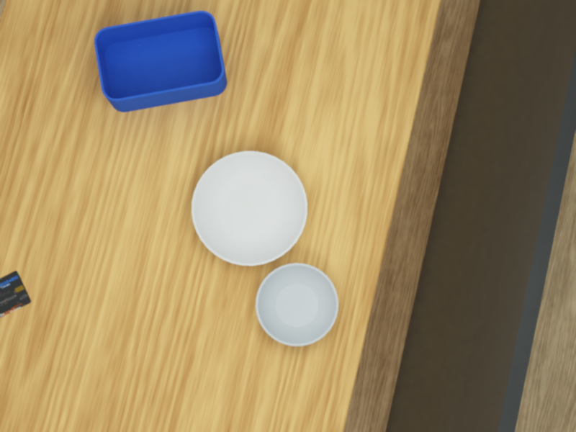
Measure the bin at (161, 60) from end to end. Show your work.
Real size ≈ 18.9 cm
Edge pixels: (99, 72), (221, 50)
Size in the image = √((221 - 99)² + (72 - 50)²) = 124 px
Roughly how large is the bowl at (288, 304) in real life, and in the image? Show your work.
Real size ≈ 12.0 cm
Edge pixels: (255, 304), (338, 304)
Size in the image = 338 - 255 = 83 px
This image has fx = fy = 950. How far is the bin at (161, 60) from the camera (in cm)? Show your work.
Depth = focal length · real size / size in the image = 950 · 18.9 / 124 = 144.8 cm
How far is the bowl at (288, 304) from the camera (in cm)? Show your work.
Depth = focal length · real size / size in the image = 950 · 12.0 / 83 = 137.3 cm
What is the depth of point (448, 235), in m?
1.973
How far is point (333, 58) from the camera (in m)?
1.463
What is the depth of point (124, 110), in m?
1.443
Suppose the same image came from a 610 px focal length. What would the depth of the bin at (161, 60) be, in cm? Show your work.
Depth = focal length · real size / size in the image = 610 · 18.9 / 124 = 93.0 cm
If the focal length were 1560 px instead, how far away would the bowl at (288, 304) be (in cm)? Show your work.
Depth = focal length · real size / size in the image = 1560 · 12.0 / 83 = 225.5 cm
